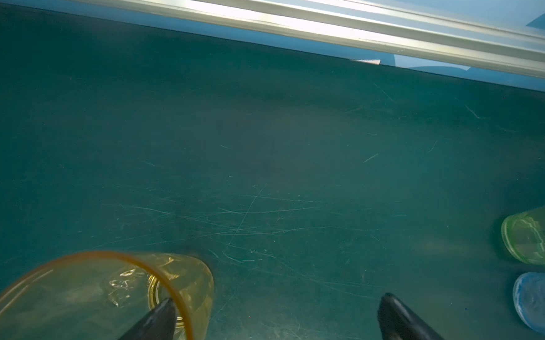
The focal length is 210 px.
Query: Estimate the camera's range to the spot at pixel (348, 305). Use centimeters. Format: JSON
Result: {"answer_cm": 21.2}
Query: The spot at pixel (248, 294) closer than the spot at pixel (303, 192)? Format: JSON
Result: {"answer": true}
Query: How much distance separates the camera from the spot at pixel (236, 120) in centimeters? Format: JSON
Result: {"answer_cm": 25.3}
Query: Which is further into the scene, the spot at pixel (54, 139) or the spot at pixel (411, 159)? Format: JSON
Result: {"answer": "spot at pixel (411, 159)"}
Query: Is the spot at pixel (331, 231) more distant from the camera than 10cm? Format: JSON
Result: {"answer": true}
